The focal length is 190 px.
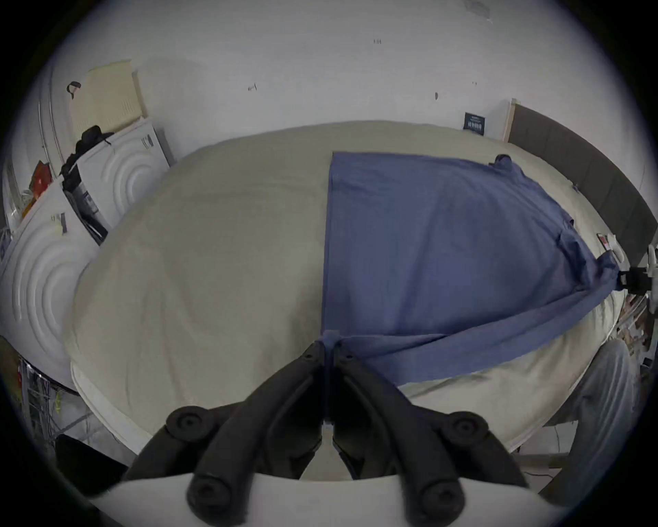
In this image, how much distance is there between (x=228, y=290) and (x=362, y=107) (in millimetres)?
1051

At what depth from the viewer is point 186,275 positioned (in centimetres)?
22.1

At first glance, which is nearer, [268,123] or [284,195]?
[284,195]

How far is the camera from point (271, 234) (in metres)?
0.25

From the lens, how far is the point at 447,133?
0.64 meters

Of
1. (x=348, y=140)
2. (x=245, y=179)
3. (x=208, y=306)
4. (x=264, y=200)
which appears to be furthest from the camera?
(x=348, y=140)

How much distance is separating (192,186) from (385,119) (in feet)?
3.16

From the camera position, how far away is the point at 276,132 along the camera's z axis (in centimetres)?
76.8

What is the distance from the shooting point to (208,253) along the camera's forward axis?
0.24 meters

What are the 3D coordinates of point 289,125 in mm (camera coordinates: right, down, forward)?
(-209, -723, 837)

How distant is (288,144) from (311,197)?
382 millimetres

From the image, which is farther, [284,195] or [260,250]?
[284,195]

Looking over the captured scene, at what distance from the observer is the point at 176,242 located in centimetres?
26.7

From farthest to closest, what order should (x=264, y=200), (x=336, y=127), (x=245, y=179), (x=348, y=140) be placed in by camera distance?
(x=336, y=127) → (x=348, y=140) → (x=245, y=179) → (x=264, y=200)

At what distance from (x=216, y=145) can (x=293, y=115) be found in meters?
0.44

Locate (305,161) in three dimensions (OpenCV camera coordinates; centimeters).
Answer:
(-5.5, -24.2, 41.4)

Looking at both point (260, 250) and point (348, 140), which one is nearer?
point (260, 250)

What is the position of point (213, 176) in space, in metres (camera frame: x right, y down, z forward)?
(-0.318, -0.239, 0.437)

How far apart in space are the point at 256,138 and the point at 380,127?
55.0cm

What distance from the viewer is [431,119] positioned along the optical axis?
31.37 inches

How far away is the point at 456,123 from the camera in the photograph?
78.9 centimetres

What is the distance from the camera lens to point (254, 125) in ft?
2.66

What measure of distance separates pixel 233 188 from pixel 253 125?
0.76m
